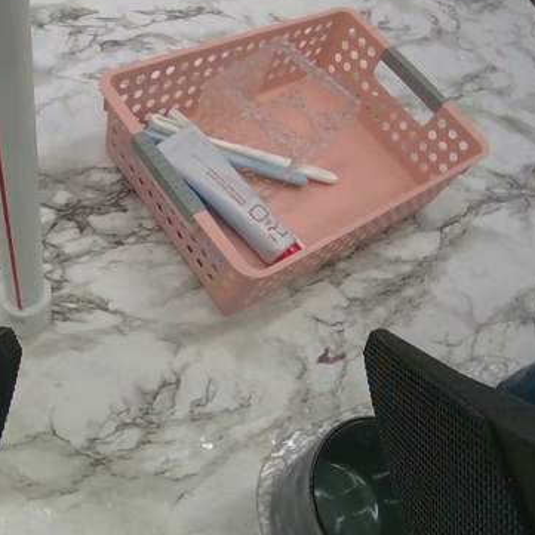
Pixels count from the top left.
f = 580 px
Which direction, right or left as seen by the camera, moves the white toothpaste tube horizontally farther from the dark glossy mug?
left
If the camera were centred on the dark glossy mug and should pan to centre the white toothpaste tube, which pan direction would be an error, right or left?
right
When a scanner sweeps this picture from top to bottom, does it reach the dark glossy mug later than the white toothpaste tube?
yes
